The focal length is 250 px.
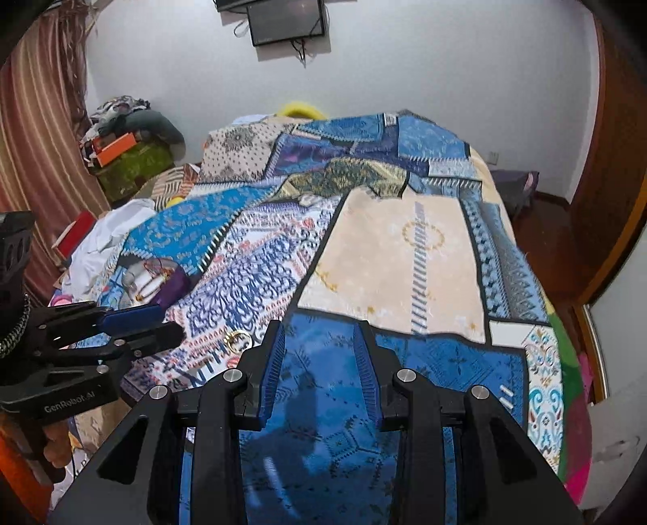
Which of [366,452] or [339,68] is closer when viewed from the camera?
[366,452]

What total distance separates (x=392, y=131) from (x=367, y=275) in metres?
0.601

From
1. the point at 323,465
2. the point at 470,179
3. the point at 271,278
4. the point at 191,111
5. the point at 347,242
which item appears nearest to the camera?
the point at 323,465

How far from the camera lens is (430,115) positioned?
1.151 metres

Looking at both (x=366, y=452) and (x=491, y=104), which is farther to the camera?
(x=491, y=104)

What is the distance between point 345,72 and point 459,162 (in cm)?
100.2

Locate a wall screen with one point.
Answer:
[287, 20]

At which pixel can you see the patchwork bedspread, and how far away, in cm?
[396, 250], 26.2 cm

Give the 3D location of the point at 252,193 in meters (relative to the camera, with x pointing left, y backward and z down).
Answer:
(0.127, -0.475, -0.148)

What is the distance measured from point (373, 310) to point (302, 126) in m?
0.674

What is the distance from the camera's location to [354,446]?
0.110 meters

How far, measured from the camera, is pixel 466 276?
0.726 ft

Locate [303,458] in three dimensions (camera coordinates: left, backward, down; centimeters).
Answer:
(0.6, -10.4, 10.2)

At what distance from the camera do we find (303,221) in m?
0.276

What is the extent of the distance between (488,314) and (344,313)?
0.135 m

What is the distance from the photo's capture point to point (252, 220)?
35.6 centimetres

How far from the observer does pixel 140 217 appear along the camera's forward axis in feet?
2.647

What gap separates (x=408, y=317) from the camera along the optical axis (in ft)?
0.638

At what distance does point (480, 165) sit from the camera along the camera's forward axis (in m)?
0.511
